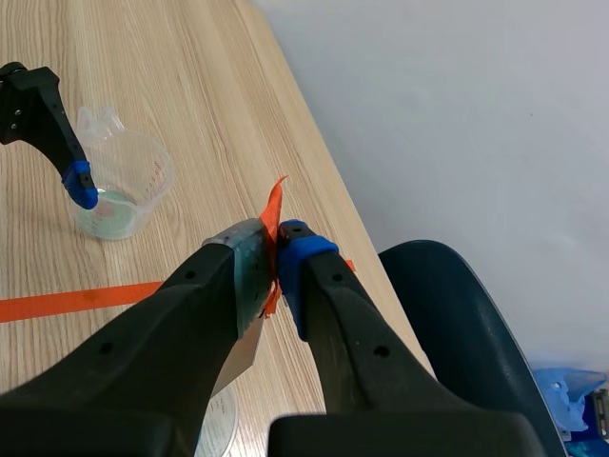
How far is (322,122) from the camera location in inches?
39.85

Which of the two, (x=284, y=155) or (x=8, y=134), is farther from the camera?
(x=284, y=155)

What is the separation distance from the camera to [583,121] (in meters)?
0.89

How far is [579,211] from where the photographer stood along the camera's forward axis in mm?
1072

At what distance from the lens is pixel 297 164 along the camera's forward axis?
62.3cm

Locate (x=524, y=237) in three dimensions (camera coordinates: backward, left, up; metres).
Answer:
(-1.176, -0.682, -0.035)

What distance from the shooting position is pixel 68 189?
0.25 metres

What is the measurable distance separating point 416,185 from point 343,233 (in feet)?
1.94

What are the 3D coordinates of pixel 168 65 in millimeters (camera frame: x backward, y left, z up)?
(-579, 222, 253)

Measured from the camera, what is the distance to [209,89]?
1.978 feet

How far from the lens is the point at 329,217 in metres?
0.59

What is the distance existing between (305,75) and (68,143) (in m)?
0.78

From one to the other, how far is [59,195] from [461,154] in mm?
930

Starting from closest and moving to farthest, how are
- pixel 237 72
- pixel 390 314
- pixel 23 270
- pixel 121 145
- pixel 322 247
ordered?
pixel 322 247 → pixel 23 270 → pixel 121 145 → pixel 390 314 → pixel 237 72

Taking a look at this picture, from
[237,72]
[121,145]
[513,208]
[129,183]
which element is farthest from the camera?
[513,208]

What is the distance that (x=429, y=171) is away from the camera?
106.5 centimetres

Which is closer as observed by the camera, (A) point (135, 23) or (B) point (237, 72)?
(A) point (135, 23)

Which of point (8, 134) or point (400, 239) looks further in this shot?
point (400, 239)

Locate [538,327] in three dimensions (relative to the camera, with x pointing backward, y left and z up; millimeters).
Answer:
(-1510, -933, -416)

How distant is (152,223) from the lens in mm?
425

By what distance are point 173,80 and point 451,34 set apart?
60.5 cm

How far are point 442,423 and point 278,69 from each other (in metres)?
0.79

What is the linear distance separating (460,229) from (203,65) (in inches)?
36.42
